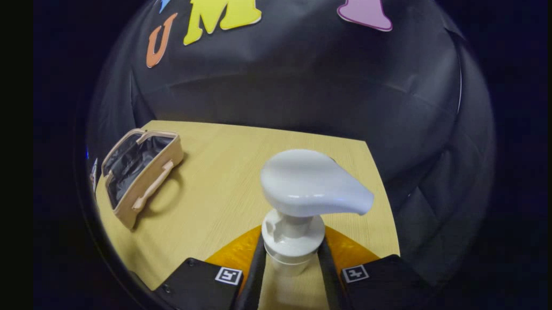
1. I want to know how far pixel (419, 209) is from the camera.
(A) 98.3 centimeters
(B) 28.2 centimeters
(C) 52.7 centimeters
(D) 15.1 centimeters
C
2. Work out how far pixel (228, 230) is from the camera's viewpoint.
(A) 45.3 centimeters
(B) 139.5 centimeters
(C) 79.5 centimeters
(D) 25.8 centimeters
D
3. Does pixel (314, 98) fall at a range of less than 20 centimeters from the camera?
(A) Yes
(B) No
B
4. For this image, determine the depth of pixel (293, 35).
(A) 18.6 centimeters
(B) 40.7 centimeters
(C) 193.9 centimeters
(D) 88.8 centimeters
B
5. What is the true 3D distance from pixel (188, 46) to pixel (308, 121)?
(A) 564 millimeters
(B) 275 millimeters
A
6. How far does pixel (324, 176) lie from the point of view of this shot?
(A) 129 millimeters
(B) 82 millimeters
B
